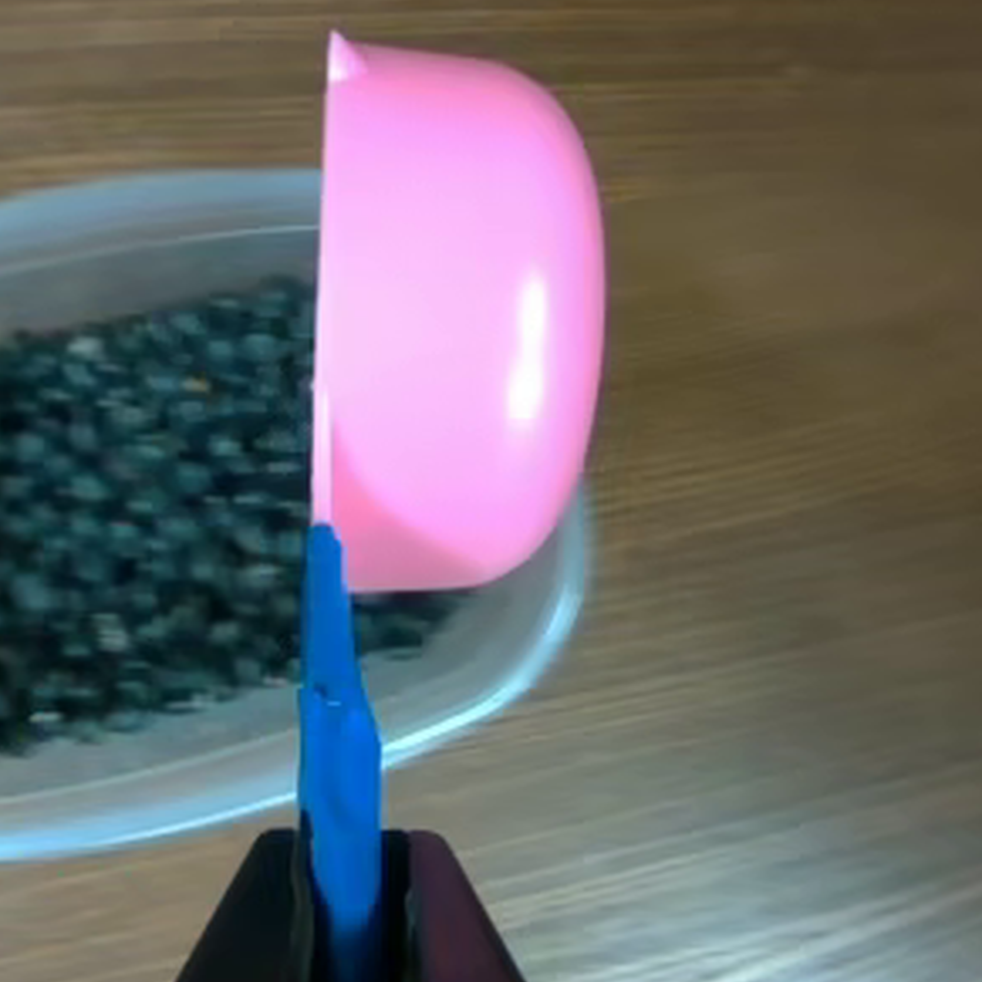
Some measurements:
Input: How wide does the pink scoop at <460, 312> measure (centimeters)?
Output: Approx. 3cm.
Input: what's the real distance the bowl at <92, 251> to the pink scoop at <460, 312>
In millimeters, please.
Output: Approx. 116mm.
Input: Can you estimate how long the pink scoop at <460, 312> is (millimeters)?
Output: Approx. 63mm.
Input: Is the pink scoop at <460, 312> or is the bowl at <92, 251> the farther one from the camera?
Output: The bowl.
